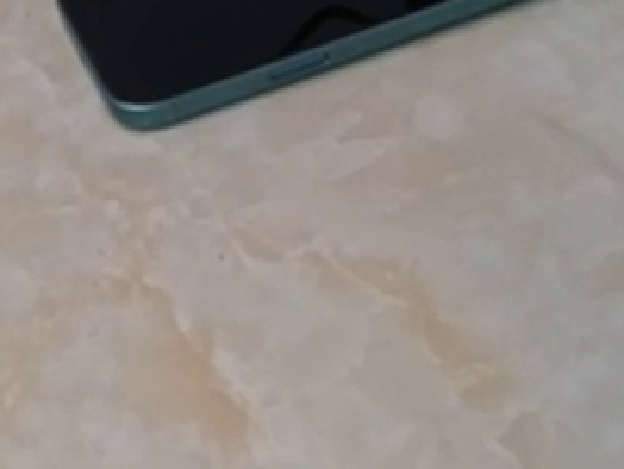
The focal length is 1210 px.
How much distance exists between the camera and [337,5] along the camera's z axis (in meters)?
0.333

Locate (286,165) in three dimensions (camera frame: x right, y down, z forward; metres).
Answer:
(-0.006, -0.017, 0.303)

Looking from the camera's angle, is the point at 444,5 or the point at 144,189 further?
the point at 444,5

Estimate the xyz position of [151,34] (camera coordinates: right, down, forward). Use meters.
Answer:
(-0.044, -0.055, 0.329)

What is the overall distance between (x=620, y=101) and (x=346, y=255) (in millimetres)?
88

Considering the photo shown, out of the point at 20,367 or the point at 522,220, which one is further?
the point at 522,220

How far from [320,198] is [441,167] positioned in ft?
0.103

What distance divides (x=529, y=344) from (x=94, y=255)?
0.102m

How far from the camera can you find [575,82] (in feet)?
1.049

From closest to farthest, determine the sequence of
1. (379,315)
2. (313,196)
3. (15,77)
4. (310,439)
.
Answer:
1. (310,439)
2. (379,315)
3. (313,196)
4. (15,77)

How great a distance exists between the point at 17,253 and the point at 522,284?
0.389 ft

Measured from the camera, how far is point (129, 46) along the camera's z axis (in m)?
0.326

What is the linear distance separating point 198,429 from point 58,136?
0.328 ft

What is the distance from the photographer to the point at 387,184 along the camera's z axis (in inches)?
11.70

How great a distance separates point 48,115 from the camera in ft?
1.046

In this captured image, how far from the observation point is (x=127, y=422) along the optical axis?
0.831 ft

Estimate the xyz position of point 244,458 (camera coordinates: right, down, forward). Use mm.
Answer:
(-13, 46, 246)

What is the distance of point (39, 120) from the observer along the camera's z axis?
31.8 centimetres

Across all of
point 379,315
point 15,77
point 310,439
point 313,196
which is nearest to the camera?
point 310,439

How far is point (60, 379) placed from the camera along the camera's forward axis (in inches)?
10.27

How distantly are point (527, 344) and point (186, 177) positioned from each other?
0.094m

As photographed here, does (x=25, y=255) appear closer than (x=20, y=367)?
No

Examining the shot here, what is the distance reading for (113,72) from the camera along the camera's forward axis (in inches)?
12.53
